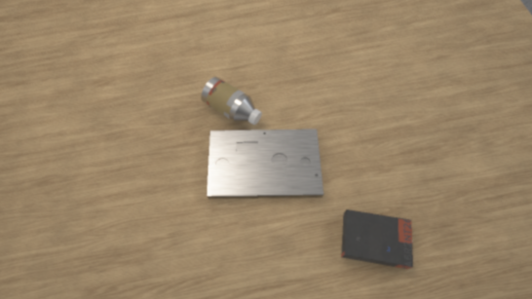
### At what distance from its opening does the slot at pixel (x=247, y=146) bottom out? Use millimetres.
5

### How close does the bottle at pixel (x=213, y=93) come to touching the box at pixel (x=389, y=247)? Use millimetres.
240

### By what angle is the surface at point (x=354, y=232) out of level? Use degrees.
0

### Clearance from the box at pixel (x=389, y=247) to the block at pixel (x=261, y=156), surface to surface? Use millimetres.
46

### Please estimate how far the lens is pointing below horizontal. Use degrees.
66

